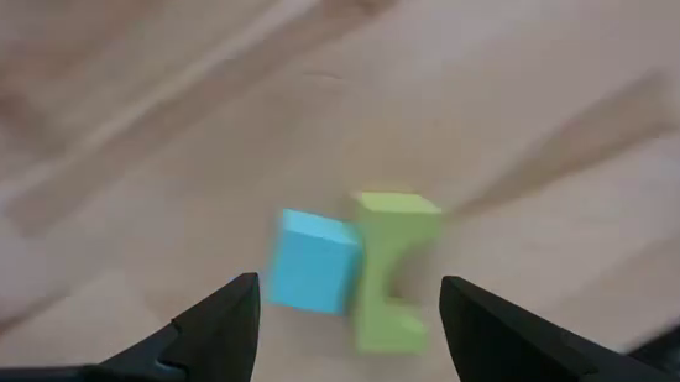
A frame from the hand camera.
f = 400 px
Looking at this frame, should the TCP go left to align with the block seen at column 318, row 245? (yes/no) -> Yes.
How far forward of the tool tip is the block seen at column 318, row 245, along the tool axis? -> Around 43 millimetres to go.
